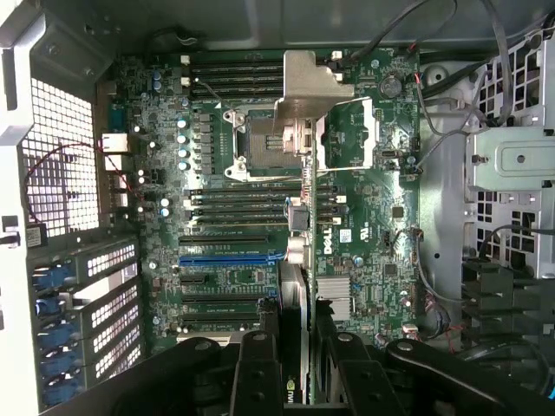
spatial distance the motherboard at pixel (216,157) to point (223,21) = 0.121 m
point (223,21) observed depth = 0.286 m
the motherboard at pixel (216,157) vs point (48,50) farther = the motherboard at pixel (216,157)
